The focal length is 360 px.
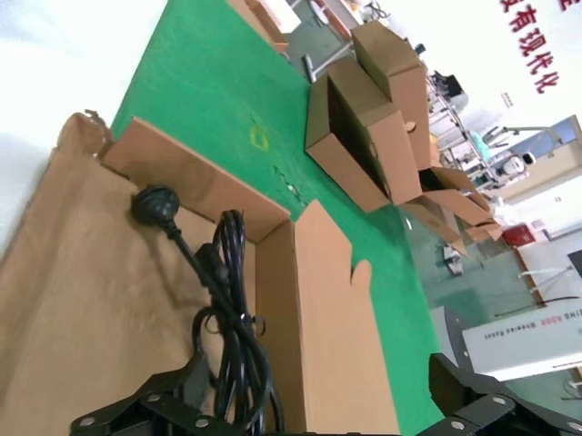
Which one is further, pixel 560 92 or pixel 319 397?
pixel 560 92

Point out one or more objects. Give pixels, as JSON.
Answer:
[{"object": "cord", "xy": [228, 301]}]

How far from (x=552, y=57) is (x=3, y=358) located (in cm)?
618.3

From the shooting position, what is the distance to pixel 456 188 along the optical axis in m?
0.624

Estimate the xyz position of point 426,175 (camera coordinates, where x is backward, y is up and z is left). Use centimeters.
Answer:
(-64.3, 8.0, -24.2)

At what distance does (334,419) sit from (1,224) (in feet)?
0.952

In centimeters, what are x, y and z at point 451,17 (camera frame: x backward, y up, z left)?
(-444.1, 255.6, -199.8)

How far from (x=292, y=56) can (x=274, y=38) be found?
170.6cm

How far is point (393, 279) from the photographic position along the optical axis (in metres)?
0.614

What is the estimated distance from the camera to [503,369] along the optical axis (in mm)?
1996

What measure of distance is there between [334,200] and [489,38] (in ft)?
17.200

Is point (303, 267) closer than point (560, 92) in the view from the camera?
Yes

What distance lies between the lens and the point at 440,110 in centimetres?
466.8

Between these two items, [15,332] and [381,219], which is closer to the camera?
[15,332]

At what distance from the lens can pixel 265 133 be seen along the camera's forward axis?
0.517m

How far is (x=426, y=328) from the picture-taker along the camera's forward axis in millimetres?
618

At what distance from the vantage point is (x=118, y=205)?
277 mm

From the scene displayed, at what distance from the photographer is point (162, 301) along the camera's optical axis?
0.273 m
